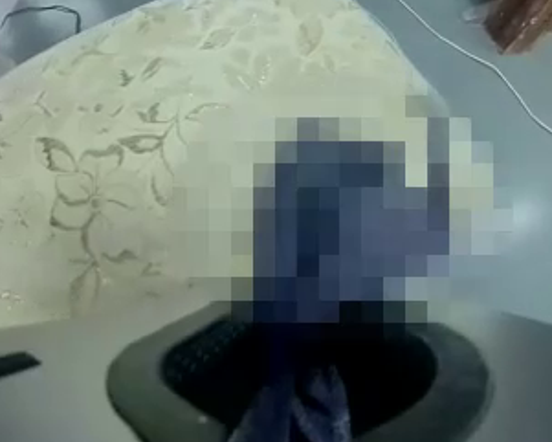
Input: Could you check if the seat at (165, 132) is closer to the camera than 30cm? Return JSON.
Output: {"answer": true}
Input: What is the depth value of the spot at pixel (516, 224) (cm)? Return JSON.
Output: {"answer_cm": 55.1}
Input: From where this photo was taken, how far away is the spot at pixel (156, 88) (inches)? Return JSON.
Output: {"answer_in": 5.6}
